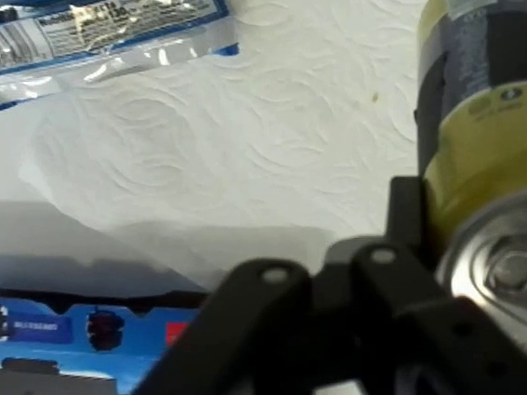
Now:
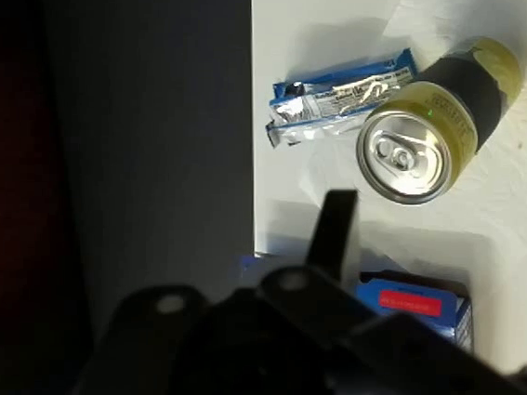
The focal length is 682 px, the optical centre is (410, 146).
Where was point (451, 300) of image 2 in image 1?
hidden
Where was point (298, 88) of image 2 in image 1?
[7, 14]
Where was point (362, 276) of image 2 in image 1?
[134, 305]
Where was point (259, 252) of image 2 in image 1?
out of view
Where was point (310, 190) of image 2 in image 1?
[39, 182]
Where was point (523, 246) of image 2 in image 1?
hidden
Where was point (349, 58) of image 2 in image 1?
out of view
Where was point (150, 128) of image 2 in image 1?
out of view
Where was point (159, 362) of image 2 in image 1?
on the gripper
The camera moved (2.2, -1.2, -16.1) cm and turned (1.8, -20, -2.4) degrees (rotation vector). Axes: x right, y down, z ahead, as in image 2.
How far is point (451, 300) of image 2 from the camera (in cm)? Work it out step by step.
In image 1: hidden, so can't triangulate
Estimated depth ≈ 51.8 cm
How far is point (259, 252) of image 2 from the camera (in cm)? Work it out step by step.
In image 1: out of view, so can't triangulate
Estimated depth ≈ 62.2 cm
